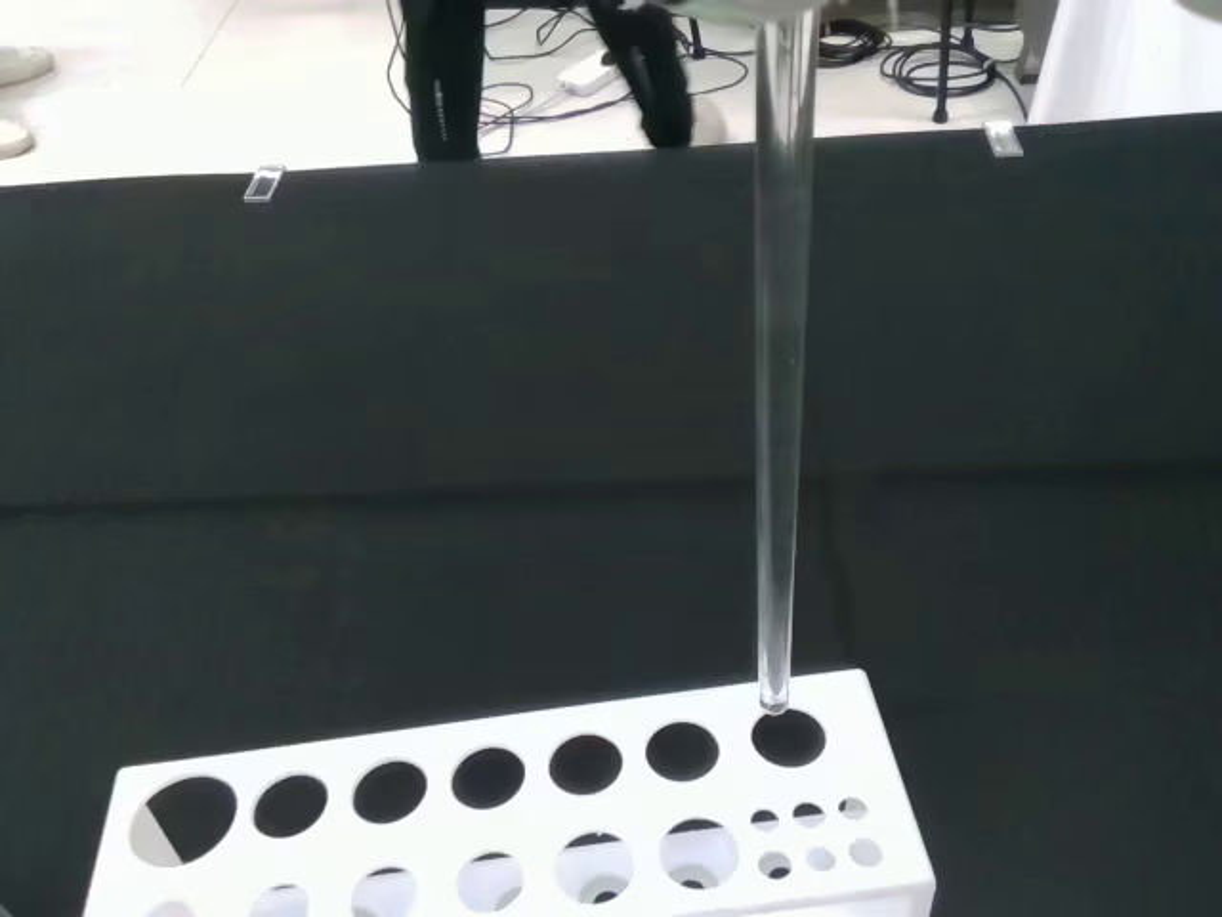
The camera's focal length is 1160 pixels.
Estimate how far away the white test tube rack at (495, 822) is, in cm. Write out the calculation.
True size ≈ 23.5 cm
Edges: (113, 792), (905, 792)
Apparent size = 905 - 113 = 792 px
Depth = focal length × true size / apparent size = 1160 × 23.5 / 792 = 34.4 cm
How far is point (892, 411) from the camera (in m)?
0.594
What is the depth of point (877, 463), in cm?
56.5
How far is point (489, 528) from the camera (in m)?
0.546
